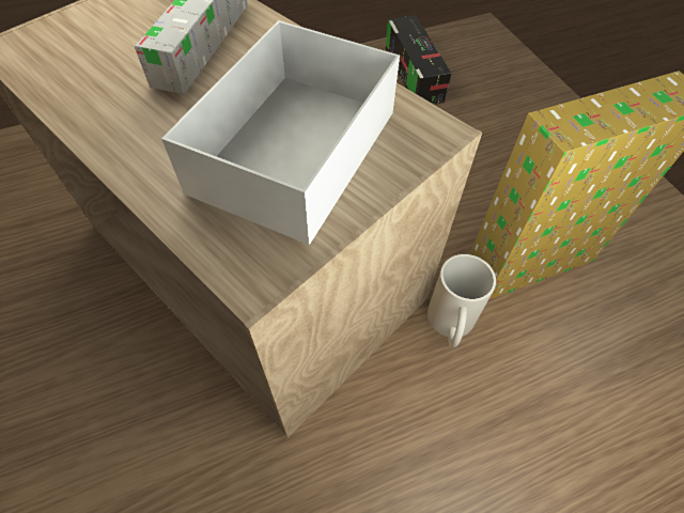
Q: What's the range from the camera to the bin @ x=285, y=128?
1: 64.9 cm
2: 30.7 cm
3: 44.7 cm
A: 3
Q: Let me know whether the mug @ x=466, y=284 is farther from the camera than 40 cm.
1: Yes
2: No
A: 1
Q: What distance is the box @ x=579, y=179 from the camera at?
1: 51.8 cm
2: 110.8 cm
A: 1
